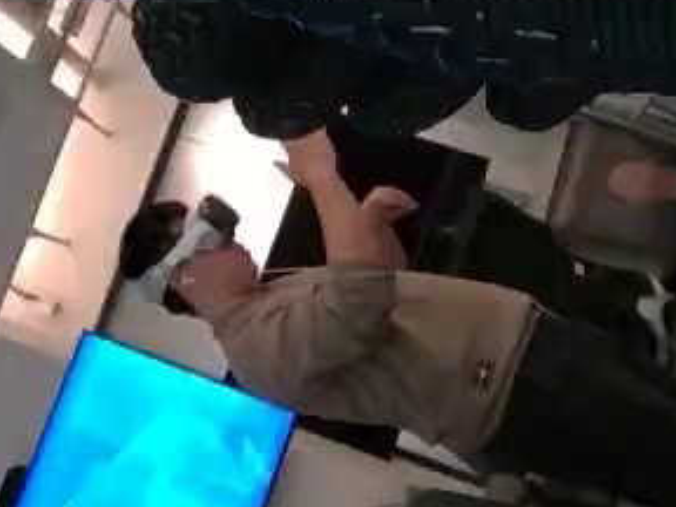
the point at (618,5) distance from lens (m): 0.071
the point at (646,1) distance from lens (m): 0.070
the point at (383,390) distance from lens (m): 1.431
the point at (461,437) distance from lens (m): 1.428
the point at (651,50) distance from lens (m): 0.072
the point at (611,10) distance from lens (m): 0.071
